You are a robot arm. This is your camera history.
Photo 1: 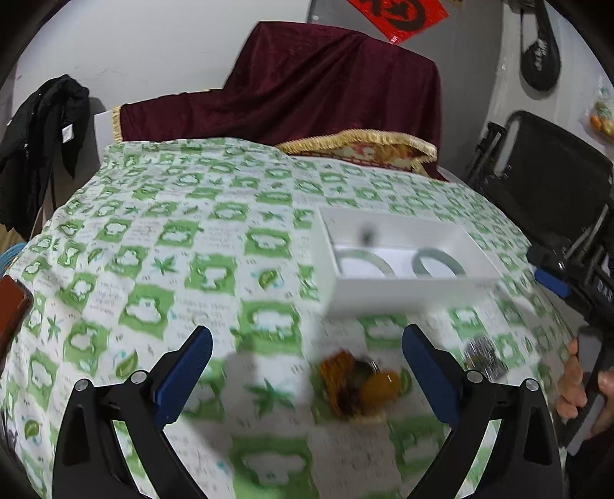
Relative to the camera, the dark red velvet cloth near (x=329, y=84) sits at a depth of 364 mm.
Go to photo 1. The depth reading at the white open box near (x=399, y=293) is 166 mm.
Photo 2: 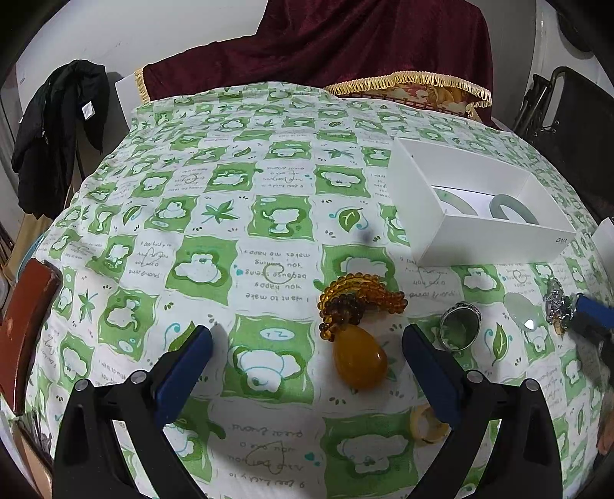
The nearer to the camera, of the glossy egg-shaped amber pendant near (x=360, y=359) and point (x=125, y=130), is the glossy egg-shaped amber pendant near (x=360, y=359).
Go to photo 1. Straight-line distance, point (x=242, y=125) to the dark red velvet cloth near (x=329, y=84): 189 mm.
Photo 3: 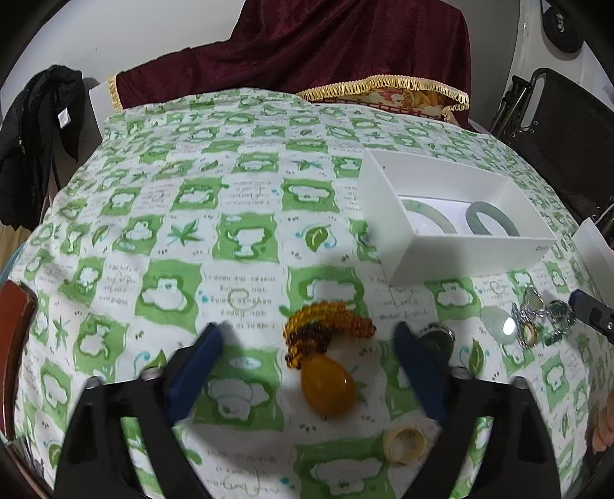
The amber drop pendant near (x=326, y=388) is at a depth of 92 mm.
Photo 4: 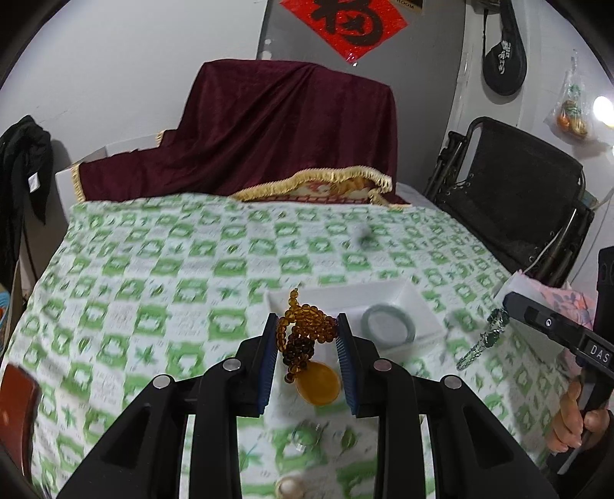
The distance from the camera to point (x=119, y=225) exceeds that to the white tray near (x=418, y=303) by 89 mm.
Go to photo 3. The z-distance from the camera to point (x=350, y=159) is 231 mm.
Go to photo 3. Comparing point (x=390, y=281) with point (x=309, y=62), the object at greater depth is point (x=309, y=62).
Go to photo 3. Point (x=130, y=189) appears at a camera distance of 187 mm.
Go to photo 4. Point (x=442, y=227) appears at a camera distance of 528 mm.
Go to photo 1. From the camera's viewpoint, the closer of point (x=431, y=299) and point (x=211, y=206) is point (x=431, y=299).
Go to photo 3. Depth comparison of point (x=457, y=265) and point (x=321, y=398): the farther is point (x=457, y=265).
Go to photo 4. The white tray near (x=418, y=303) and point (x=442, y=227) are 358 mm apart.
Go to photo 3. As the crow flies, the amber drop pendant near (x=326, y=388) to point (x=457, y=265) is 112 mm.
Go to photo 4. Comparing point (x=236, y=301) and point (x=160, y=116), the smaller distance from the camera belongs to point (x=236, y=301).
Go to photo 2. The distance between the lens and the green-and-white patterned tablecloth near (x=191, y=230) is 154 mm.
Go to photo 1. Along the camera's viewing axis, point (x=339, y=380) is 124 mm out.
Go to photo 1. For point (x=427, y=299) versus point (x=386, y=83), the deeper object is point (x=386, y=83).
